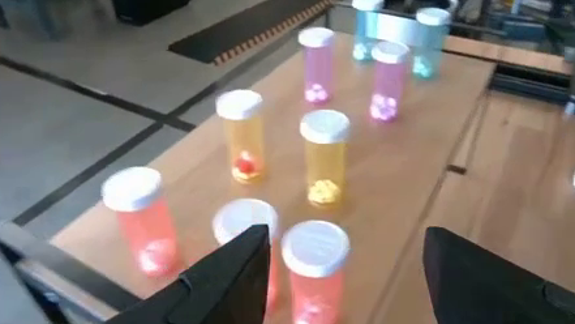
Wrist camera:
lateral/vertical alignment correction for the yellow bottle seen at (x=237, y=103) left 61 mm, then up 5 mm
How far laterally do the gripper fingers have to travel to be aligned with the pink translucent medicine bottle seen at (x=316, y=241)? left 11 mm
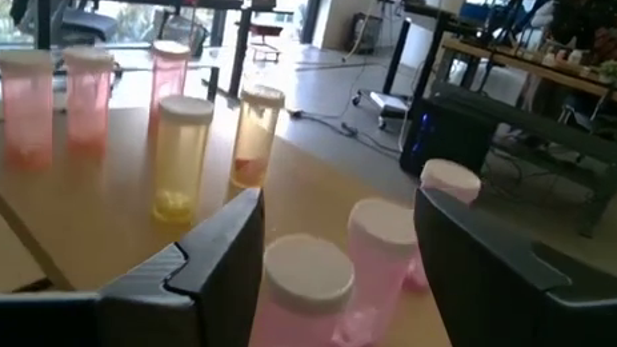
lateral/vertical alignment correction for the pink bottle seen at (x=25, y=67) left 152 mm, then up 10 mm
